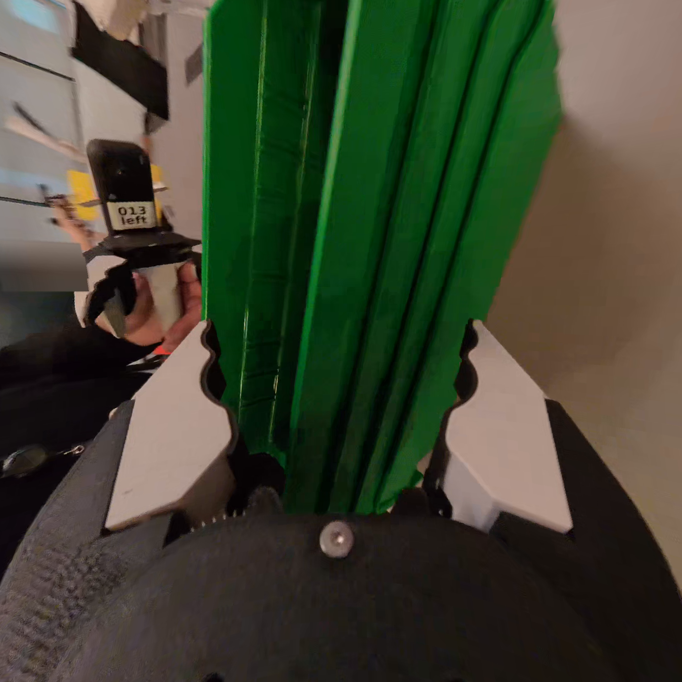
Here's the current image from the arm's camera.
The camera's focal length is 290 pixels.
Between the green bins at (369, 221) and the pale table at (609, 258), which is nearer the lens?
green bins
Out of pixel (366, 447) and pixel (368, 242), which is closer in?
pixel (368, 242)
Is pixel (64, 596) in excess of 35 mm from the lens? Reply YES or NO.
YES
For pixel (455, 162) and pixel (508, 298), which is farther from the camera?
pixel (508, 298)
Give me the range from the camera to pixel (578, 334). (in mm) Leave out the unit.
184
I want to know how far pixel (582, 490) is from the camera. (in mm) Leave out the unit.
61
